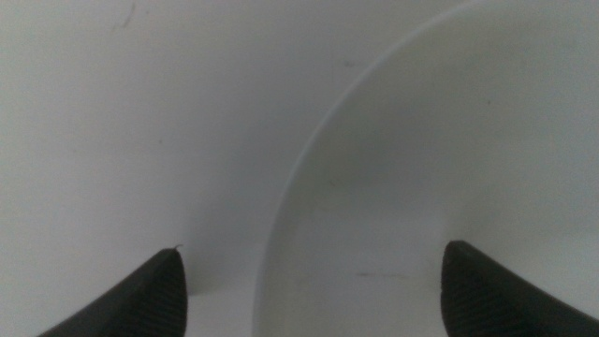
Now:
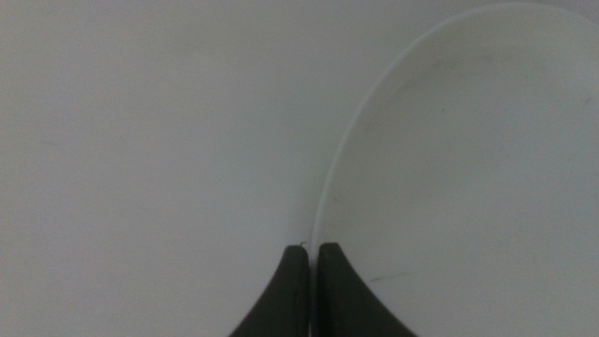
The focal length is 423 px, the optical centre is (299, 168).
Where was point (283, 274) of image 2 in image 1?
on the gripper
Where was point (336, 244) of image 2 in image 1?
on the gripper
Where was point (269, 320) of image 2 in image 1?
on the gripper
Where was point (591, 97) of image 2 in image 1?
out of view
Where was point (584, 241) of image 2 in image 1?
out of view
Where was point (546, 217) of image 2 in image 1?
out of view
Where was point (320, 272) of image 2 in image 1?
on the gripper
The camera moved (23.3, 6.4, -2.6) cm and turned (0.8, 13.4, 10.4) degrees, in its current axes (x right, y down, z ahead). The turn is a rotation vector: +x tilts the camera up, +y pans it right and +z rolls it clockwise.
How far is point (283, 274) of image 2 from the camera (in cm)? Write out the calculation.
Match in image 1: it moves with the camera, so can't triangulate
Depth ≈ 9.7 cm
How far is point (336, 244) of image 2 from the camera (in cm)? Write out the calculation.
Match in image 1: it moves with the camera, so can't triangulate
Depth ≈ 11.5 cm
